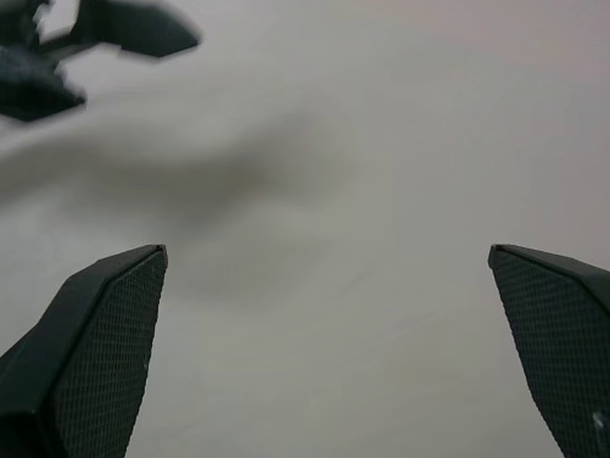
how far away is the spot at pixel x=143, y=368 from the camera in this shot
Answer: roughly 8.8 cm
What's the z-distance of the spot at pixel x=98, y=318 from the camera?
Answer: roughly 6.7 cm
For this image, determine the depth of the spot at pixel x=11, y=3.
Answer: roughly 21.5 cm
